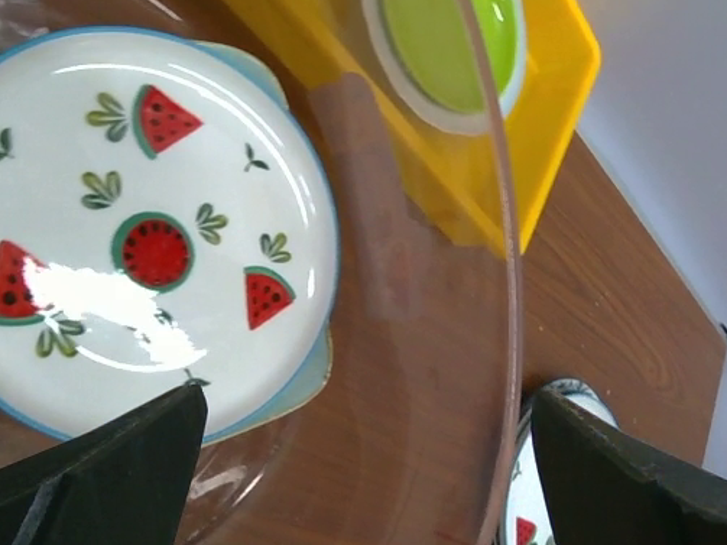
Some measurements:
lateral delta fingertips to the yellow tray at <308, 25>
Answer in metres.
left by 0.040 m
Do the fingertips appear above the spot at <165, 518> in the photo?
yes
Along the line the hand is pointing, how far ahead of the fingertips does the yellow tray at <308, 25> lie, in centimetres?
24.6 cm
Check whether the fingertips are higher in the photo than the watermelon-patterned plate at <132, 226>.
no
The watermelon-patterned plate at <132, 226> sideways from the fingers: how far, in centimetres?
left by 12.2 cm
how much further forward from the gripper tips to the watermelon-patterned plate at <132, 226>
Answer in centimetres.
13.5 cm
